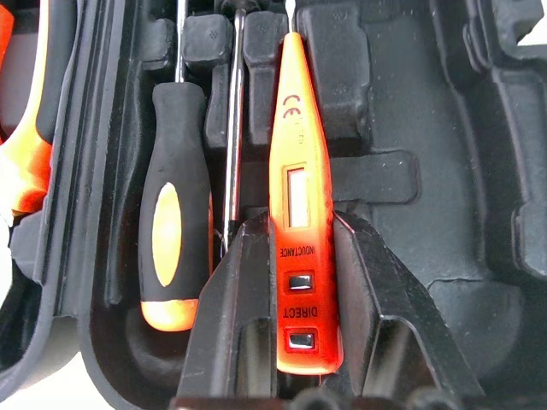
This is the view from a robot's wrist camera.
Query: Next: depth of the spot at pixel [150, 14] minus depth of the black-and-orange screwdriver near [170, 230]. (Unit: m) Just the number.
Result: 0.026
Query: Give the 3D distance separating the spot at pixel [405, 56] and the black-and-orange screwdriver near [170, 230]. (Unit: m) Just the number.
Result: 0.106
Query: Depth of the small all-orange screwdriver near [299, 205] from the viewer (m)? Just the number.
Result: 0.094
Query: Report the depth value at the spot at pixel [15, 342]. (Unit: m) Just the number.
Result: 0.108
